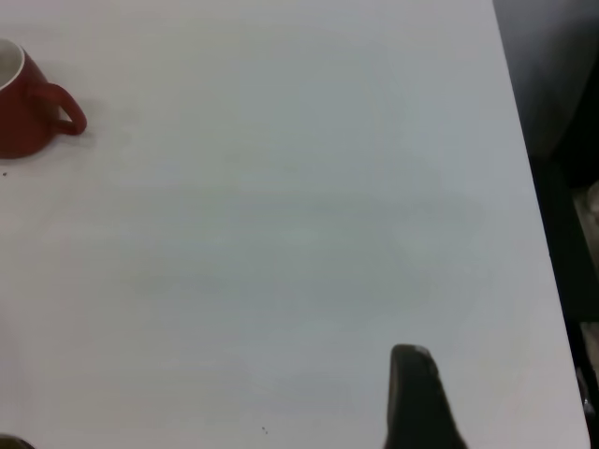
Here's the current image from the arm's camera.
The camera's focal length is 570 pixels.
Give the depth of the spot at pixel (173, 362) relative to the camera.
0.474 m
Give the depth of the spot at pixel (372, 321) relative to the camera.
0.491 m
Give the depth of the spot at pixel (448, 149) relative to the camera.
0.578 m
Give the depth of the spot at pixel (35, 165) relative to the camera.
0.568 m
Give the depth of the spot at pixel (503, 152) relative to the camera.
0.576 m
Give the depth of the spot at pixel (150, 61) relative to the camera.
0.635 m
